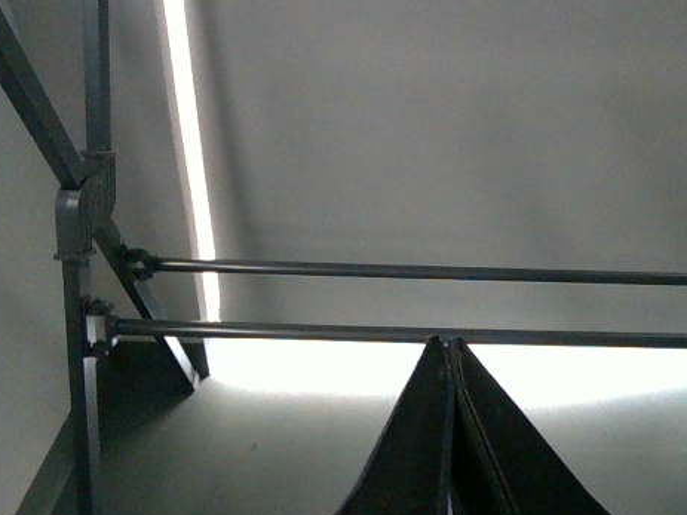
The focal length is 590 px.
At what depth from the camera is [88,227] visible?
0.911 metres

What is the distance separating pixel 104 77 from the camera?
2.904ft

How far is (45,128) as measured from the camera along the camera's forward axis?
0.775 metres

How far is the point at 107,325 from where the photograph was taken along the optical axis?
949 mm

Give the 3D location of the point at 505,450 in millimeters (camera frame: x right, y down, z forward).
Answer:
(20, 24, 72)

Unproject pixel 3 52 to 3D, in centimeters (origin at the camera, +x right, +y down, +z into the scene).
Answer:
(-37.2, -22.5, 66.5)

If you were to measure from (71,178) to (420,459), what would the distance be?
0.894 metres

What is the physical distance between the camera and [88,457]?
1003 millimetres

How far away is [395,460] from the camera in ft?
0.229

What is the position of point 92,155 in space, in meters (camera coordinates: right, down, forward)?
(-0.381, -0.156, 0.922)

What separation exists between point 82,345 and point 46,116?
1.172 feet

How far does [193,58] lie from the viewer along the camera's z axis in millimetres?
1181

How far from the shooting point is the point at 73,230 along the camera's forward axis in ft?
2.896

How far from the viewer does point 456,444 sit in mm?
82
